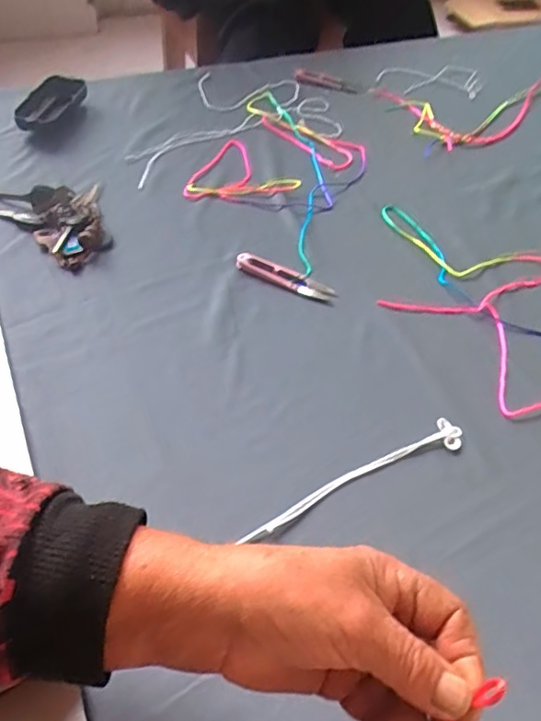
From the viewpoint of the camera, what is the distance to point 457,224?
63.6 cm

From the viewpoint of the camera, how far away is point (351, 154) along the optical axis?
0.713 meters

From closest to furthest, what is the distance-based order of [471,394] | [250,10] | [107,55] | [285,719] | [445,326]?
[285,719] → [471,394] → [445,326] → [250,10] → [107,55]

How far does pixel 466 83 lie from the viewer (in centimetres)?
88.0

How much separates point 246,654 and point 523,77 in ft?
3.141

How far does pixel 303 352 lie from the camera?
492 millimetres

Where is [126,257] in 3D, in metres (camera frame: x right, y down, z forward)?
(-0.144, -0.103, 0.567)

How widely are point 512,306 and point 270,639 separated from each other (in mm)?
442

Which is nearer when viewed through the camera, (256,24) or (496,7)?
(256,24)

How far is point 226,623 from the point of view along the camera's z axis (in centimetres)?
23.5

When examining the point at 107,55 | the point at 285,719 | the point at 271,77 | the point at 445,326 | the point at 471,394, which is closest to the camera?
the point at 285,719

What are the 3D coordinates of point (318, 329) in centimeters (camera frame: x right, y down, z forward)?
(4.4, -2.8, 51.5)

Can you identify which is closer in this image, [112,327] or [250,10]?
[112,327]

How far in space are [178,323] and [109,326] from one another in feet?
0.199

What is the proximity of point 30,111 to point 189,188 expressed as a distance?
25.3 cm

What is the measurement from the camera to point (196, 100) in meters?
0.797

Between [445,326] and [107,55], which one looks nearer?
[445,326]

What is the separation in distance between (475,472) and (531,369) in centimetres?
13.1

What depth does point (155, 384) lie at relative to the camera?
465mm

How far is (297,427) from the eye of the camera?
44.8cm

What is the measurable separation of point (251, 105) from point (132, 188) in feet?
0.841

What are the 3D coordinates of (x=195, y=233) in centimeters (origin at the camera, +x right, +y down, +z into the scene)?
(-7.8, -13.3, 59.2)

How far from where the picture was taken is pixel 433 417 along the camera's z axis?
460 millimetres
